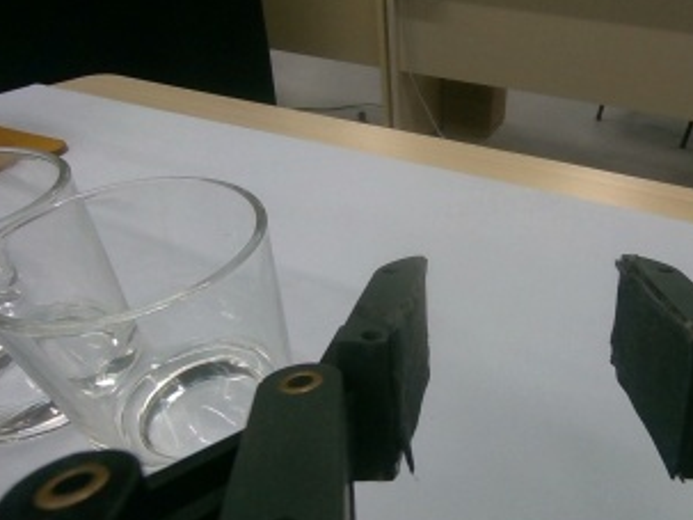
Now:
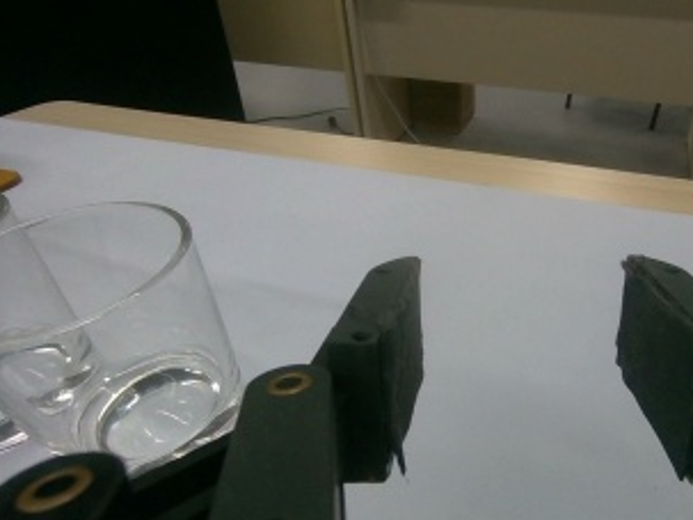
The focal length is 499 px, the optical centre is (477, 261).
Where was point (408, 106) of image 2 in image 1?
[439, 107]
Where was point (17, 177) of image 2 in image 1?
[63, 146]
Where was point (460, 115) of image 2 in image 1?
[490, 120]
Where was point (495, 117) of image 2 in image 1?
[524, 124]
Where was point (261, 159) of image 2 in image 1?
[307, 146]
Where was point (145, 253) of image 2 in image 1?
[201, 233]
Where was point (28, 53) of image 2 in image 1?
[76, 27]
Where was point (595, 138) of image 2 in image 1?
[625, 152]
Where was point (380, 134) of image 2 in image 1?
[410, 131]
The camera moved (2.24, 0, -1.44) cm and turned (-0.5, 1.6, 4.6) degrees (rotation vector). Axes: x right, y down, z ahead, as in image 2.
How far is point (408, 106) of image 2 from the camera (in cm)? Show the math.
Same point in image 1: (439, 107)
Lens distortion: small
With the camera's turn undone = (439, 107) rotated by (0.5, -1.6, -4.6) degrees = (412, 106)
Disparity in x = 412 - 408 = 4 px, too small to triangulate
Depth ≈ 206.2 cm
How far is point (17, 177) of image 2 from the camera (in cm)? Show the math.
Same point in image 1: (63, 146)
Lens distortion: small
With the camera's turn undone = (63, 146) rotated by (0.5, -1.6, -4.6) degrees = (30, 174)
Disparity in x = 30 - 17 = 13 px
Pixels from centre = 30 - 477 = -447 px
Depth = (focal length · move right - pixels from centre · move ahead) / disparity = (499 · 2.24 - (-447) · (-1.44)) / 13 = (1117.76 - 643.68) / 13 = 474.08 / 13 = 36.5 cm
